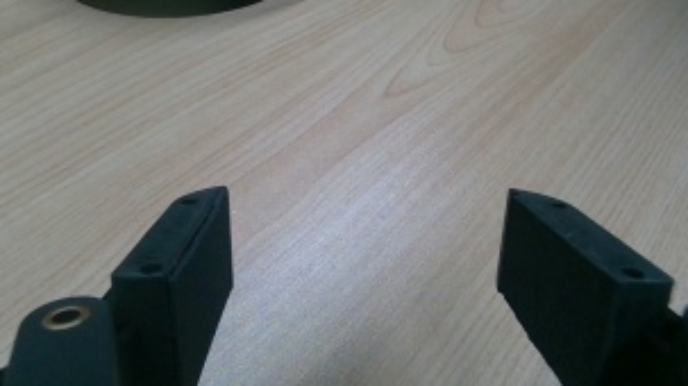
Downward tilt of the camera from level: 49 deg
